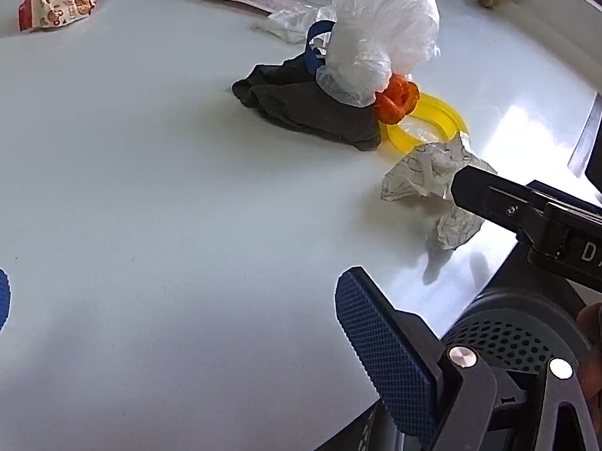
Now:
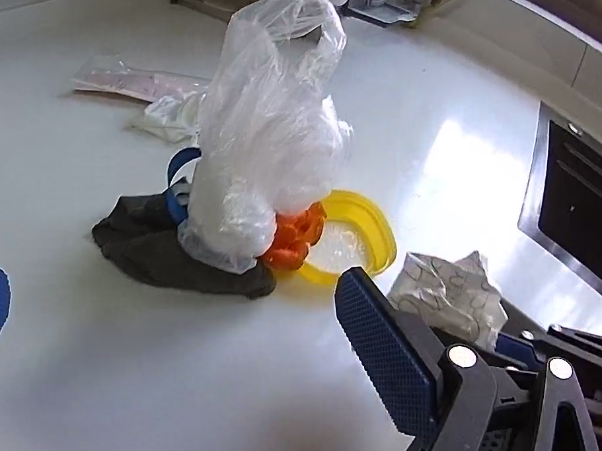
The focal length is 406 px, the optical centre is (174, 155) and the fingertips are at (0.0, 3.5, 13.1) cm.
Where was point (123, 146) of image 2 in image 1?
[250, 40]
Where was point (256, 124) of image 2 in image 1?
out of view
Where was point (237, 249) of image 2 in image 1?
[364, 83]
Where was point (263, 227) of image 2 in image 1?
[384, 66]
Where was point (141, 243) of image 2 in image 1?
[281, 88]
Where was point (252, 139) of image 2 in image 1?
[377, 8]
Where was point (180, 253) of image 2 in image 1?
[315, 94]
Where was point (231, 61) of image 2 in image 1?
out of view
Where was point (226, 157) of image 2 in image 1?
[358, 18]
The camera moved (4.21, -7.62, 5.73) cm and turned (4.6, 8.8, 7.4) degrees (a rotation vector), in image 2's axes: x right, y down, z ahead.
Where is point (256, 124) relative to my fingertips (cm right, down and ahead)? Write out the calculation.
Same point in image 1: out of view, so can't triangulate
Depth ≈ 17.3 cm
Right of the camera = (x − centre x) × depth ÷ focal length = (256 − 174) × 17.3 ÷ 406 = 3.5 cm
Down from the camera = (y − centre y) × depth ÷ focal length = (124 − 155) × 17.3 ÷ 406 = -1.3 cm
From the fingertips = (right, down, depth) − fingertips = (3.5, -1.3, 17.3) − (0.0, 3.5, 13.1) = (3.5, -4.8, 4.2) cm
Is that point where the fingertips would close? no
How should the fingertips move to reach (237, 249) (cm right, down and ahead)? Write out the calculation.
Same point in image 1: (364, 83)
Lens distortion: too large to triangulate
Depth ≈ 17.2 cm
Right of the camera ≈ 2.8 cm
Down from the camera ≈ 4.1 cm
From the fingertips = (right, down, depth) − fingertips = (2.8, 4.1, 17.2) − (0.0, 3.5, 13.1) = (2.8, 0.6, 4.1) cm
Is that point where the fingertips would close? no
